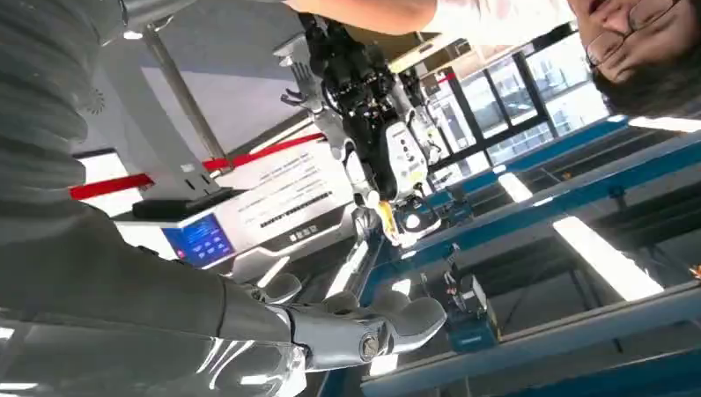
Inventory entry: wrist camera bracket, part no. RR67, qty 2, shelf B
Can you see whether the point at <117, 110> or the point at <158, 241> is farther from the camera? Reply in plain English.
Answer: Seen from the camera, of the point at <117, 110> and the point at <158, 241> the further one is the point at <158, 241>.
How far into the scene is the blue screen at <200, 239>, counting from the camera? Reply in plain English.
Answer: The photo places the blue screen at <200, 239> at a depth of 8.58 metres.
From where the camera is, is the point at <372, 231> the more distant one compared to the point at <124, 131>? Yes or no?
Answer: Yes.
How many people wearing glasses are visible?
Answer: One.
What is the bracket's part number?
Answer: The bracket's part number is RR67.
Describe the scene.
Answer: The view is tilted and looks across an indoor workspace with large windows, bright strip lights and blue beams. A grey robotic hand fills the lower left, and a white and black robot stands further back. Part of a person's face and arm shows at the top right.
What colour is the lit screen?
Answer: Blue.
